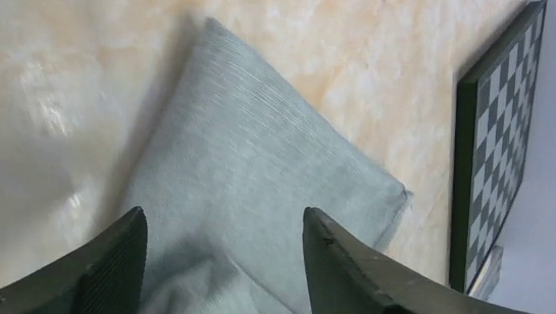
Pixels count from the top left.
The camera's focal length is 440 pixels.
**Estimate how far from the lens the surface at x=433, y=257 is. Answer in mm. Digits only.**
531

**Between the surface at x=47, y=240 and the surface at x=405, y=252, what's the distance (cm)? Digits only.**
37.2

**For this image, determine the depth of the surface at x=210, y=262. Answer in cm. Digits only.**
18.7

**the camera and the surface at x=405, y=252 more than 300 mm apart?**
yes

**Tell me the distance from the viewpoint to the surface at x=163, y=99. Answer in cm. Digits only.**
17.5

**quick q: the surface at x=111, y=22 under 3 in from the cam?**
no

